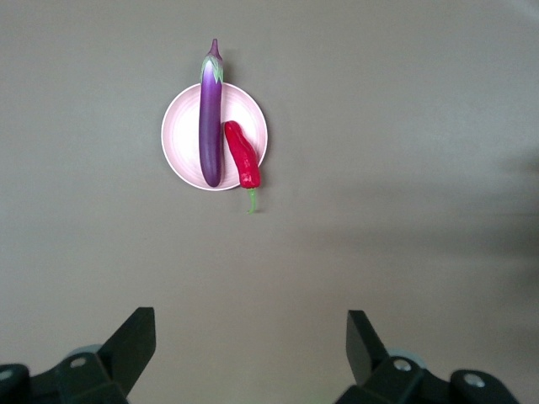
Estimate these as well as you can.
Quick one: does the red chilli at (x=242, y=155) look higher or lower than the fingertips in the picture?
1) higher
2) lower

1

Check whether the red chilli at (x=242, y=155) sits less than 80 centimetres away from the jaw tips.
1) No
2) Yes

2

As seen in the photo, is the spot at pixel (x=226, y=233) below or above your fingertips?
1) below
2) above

2

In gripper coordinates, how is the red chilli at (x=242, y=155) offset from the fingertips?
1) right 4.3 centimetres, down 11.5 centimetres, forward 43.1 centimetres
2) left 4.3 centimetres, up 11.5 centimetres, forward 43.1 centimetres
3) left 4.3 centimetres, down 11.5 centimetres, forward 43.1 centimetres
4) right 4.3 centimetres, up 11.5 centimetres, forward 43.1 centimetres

2

